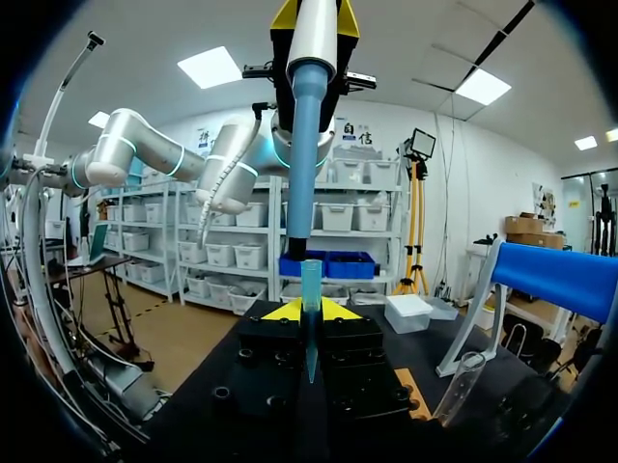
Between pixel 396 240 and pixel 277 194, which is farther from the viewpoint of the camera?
pixel 396 240

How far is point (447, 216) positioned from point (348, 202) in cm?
136.9

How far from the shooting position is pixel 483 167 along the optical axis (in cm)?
216.6

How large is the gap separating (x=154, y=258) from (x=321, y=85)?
9.031 ft

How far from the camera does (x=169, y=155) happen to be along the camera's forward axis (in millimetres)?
443

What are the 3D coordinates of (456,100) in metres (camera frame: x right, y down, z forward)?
(1.861, -1.621, 1.784)

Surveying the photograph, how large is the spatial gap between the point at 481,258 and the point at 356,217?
5.064 feet

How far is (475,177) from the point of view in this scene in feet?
7.156

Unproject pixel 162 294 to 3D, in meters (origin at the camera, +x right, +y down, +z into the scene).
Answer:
(-2.004, 0.927, 2.052)

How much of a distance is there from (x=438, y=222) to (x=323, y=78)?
8.675 feet

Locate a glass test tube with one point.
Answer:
[461, 389]

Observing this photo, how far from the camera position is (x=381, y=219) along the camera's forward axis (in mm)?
1707

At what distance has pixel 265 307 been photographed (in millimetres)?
625

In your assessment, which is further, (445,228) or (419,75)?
(445,228)

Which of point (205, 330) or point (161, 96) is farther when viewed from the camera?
point (161, 96)

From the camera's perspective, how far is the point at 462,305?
197.1 centimetres

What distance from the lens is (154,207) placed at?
190.5 cm

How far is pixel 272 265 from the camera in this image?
6.012 feet
